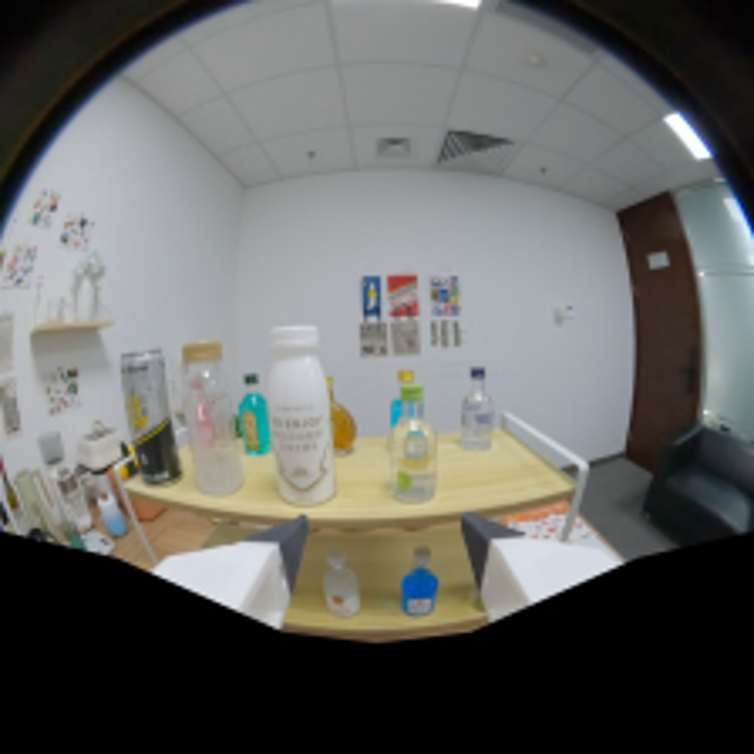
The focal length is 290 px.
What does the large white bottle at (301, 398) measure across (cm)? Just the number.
4.6
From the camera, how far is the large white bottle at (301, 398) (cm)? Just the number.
21.8
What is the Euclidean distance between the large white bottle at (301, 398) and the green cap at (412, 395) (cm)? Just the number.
8.6
